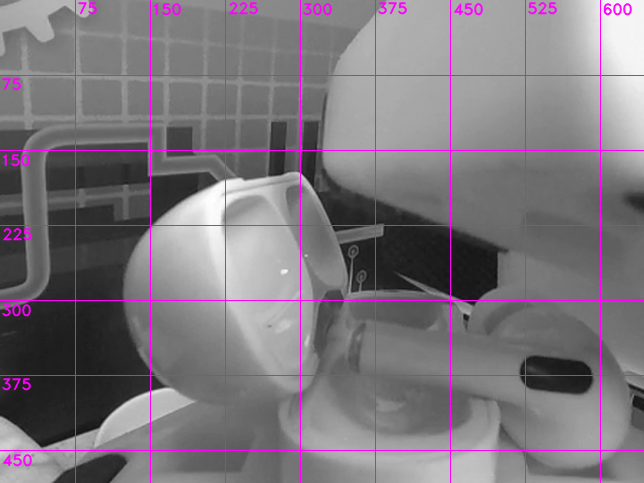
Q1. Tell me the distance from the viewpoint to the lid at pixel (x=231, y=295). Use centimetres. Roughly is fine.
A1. 5 cm

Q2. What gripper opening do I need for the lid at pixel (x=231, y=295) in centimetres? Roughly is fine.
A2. 2 cm

